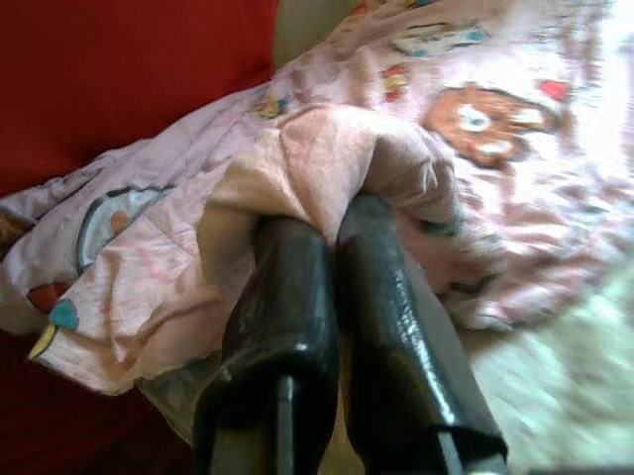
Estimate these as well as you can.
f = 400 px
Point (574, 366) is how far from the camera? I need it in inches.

14.0 inches

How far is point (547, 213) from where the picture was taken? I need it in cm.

44.6 centimeters

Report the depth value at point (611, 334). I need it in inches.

14.5 inches

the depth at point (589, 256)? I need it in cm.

40.5 centimeters

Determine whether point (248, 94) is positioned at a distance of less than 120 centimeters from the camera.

Yes

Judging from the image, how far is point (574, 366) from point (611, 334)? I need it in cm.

5.1 centimeters

